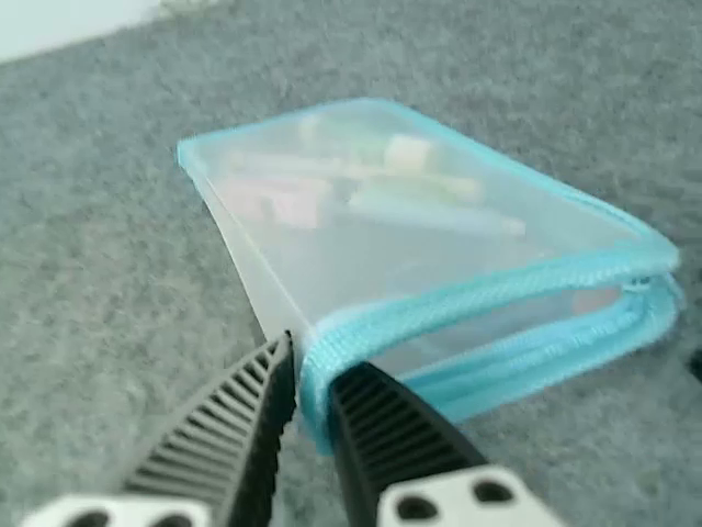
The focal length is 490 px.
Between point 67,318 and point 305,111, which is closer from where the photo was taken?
point 67,318

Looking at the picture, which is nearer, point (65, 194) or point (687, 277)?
point (687, 277)

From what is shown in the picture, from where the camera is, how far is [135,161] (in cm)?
28.3

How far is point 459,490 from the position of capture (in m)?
0.075

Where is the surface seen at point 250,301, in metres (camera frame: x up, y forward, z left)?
(-0.017, 0.225, 0.046)

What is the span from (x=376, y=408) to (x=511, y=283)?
0.051 metres

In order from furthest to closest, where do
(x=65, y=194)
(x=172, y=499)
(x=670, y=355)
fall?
(x=65, y=194), (x=670, y=355), (x=172, y=499)

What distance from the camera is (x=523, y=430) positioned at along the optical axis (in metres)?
0.190

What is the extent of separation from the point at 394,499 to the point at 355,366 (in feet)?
0.146

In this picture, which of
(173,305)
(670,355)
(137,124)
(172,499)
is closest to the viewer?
(172,499)

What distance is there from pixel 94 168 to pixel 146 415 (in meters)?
0.153

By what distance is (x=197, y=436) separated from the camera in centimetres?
9.0

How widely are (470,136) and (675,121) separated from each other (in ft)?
0.356

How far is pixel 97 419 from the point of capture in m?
0.205

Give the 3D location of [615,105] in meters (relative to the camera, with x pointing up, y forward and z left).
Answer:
(0.088, 0.276, -0.147)

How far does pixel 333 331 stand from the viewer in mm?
115

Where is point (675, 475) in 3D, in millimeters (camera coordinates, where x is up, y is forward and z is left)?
(-76, 177, -116)

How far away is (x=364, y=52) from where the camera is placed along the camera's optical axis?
321 mm

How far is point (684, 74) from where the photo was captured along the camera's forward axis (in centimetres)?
28.4

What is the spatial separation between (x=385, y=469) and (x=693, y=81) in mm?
304

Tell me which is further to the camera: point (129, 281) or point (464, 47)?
point (464, 47)

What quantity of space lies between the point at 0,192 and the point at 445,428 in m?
0.291

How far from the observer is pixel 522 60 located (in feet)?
0.995
